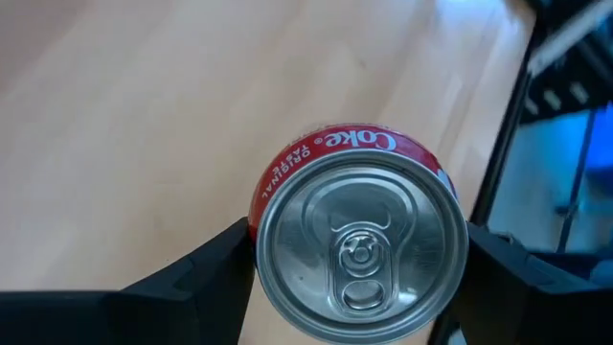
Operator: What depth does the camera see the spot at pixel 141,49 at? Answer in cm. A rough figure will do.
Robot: 27
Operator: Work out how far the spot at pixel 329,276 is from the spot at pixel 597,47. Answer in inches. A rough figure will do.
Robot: 30
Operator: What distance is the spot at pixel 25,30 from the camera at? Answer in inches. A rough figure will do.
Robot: 9
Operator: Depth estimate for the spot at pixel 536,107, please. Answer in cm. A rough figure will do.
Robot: 67
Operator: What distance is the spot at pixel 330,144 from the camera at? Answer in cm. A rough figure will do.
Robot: 8
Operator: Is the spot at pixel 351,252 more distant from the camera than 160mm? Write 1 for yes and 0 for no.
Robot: 0
